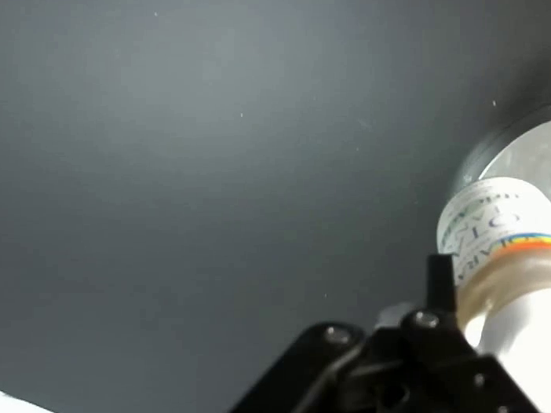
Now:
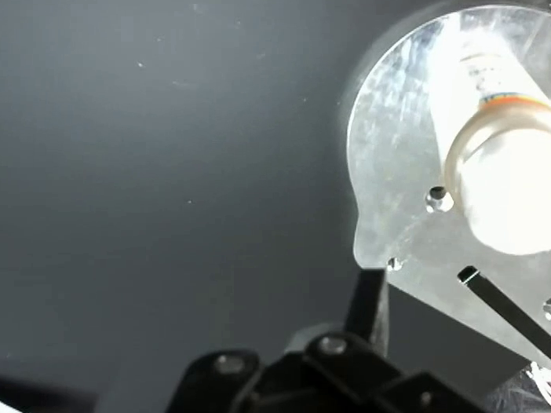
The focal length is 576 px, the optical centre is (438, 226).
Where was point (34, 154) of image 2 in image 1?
[194, 273]
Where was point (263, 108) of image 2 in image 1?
[380, 213]
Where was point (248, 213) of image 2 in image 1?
[374, 298]
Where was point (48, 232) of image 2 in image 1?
[209, 332]
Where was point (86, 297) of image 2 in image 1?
[244, 379]
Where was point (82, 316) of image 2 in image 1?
[242, 393]
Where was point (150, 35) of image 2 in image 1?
[281, 170]
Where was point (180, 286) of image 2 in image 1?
hidden
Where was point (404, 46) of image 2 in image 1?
[504, 155]
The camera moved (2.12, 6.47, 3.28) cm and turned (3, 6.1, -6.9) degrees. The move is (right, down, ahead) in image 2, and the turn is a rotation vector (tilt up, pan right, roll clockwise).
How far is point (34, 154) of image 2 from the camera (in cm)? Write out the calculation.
In image 1: (194, 273)
Lens distortion: small
Without the rotation = (194, 273) rotated by (-3, -6.1, 6.9) degrees = (111, 272)
Disparity in y = 272 - 154 = 118 px
Pixels from centre = 272 - 226 = 46 px
Depth = (focal length × move down - pixels from centre × move ahead) / disparity = (576 × 6.47 - 46 × 3.28) / 118 = (3726.72 - 150.88) / 118 = 3575.84 / 118 = 30.3 cm
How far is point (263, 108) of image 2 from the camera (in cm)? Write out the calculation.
In image 1: (380, 213)
Lens distortion: small
Without the rotation = (380, 213) rotated by (-3, -6.1, 6.9) degrees = (317, 232)
Disparity in y = 232 - 108 = 124 px
Pixels from centre = 232 - 226 = 6 px
Depth = (focal length × move down - pixels from centre × move ahead) / disparity = (576 × 6.47 - 6 × 3.28) / 124 = (3726.72 - 19.68) / 124 = 3707.04 / 124 = 29.9 cm
